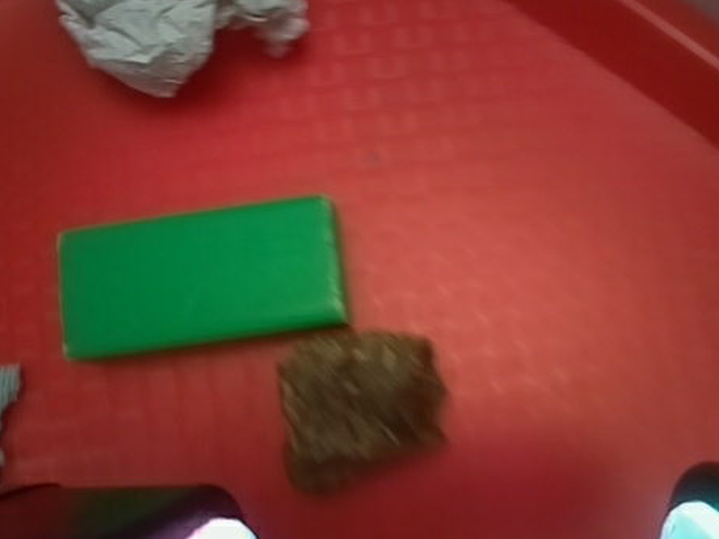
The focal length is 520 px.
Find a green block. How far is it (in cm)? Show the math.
Position in the image: (199, 276)
Opposite edges: (59, 298), (341, 259)
Size in pixels = sqrt((341 - 59)^2 + (298 - 259)^2) = 285 px
Real size: about 6.3 cm
Distance from the camera = focal length * real size / size in pixels = 520 * 6.3 / 285 = 11.5 cm
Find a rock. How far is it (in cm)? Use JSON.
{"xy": [360, 407], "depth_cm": 10.0}
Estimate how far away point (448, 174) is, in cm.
13.2
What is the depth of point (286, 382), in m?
0.102
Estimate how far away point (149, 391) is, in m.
0.122
